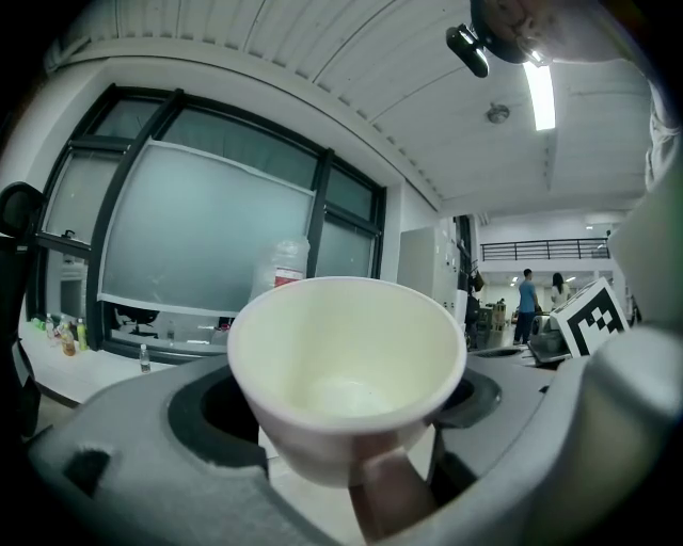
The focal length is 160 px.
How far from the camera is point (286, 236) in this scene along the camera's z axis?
1.319 metres

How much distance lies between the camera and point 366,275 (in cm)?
188.7

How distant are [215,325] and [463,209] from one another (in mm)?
3497

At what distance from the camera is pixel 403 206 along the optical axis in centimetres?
180.8

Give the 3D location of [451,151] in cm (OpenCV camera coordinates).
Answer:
(132.3, -145.6, 144.6)

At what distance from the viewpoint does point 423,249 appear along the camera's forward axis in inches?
59.19

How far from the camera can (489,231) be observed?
557.6 cm

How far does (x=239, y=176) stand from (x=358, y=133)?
1.187 metres

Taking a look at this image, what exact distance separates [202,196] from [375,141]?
171.6cm

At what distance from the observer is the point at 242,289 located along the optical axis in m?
1.110

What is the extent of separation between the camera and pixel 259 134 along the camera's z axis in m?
1.167

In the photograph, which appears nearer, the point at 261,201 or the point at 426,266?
the point at 261,201

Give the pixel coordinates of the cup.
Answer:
[347,363]

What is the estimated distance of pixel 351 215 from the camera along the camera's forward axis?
1.617 m

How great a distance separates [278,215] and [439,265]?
1560 millimetres

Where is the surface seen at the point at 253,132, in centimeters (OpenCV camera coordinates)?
(-83.4, -132.7, 112.5)

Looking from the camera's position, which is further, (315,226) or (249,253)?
(315,226)

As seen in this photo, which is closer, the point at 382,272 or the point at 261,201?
the point at 261,201
